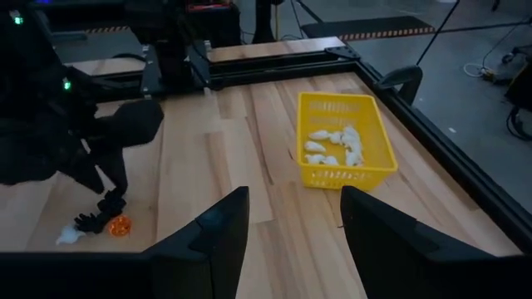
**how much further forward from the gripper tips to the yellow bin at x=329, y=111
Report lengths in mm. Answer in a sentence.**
The along-axis distance from the fingertips to the yellow bin at x=329, y=111 works out to 318 mm.

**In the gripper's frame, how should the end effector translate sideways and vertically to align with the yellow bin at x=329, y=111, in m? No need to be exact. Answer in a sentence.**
The sideways and vertical offset from the gripper's axis to the yellow bin at x=329, y=111 is 0.08 m right and 0.04 m down.

